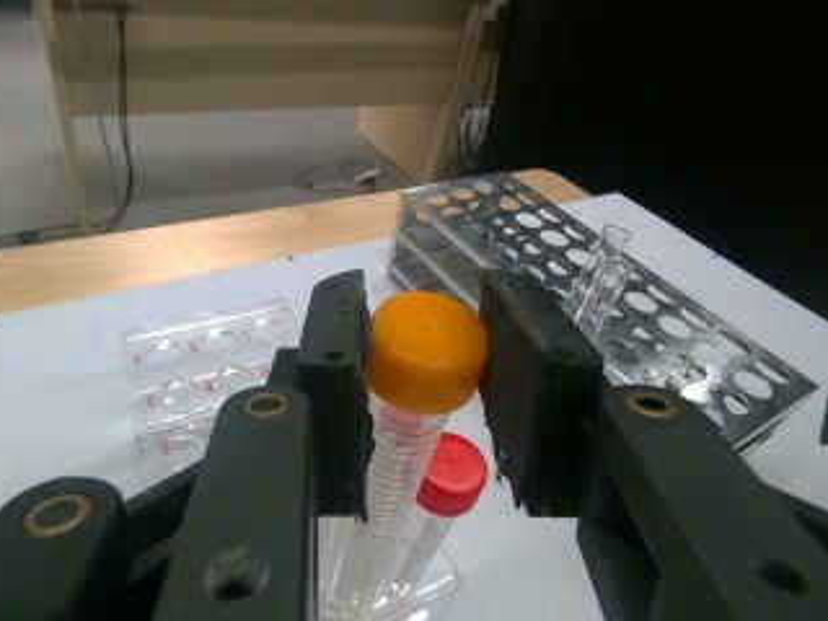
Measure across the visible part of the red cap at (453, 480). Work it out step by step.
Actual span: about 2.2 cm
Edge pixels: (439, 516), (470, 442)
Span in the image = sqrt((470 - 439)^2 + (516 - 442)^2) = 80 px
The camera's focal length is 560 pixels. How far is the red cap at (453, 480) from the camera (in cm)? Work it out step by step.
Depth = focal length * actual span / span in the image = 560 * 2.2 / 80 = 15.4 cm
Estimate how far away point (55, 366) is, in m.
0.316
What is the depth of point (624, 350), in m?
0.286
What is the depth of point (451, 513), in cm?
14.9
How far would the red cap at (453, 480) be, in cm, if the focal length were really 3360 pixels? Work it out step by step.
Depth = focal length * actual span / span in the image = 3360 * 2.2 / 80 = 92.4 cm
